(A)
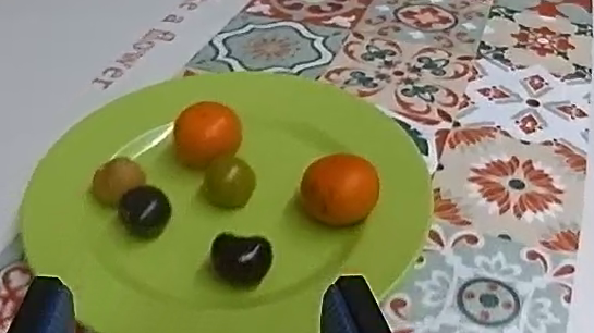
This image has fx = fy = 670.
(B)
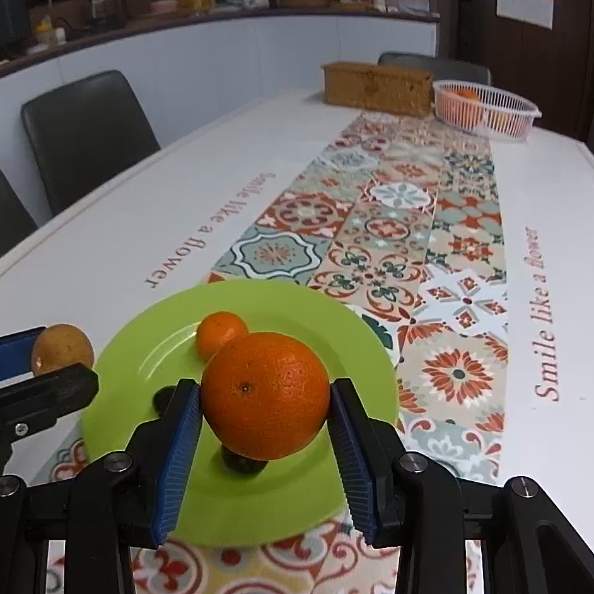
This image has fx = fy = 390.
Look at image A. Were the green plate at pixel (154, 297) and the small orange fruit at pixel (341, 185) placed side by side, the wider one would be the green plate.
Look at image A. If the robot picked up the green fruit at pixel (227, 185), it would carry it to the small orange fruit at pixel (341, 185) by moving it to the right in the frame.
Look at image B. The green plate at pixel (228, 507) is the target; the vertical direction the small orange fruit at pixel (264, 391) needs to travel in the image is down.
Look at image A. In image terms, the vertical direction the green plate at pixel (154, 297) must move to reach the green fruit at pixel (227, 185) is up.
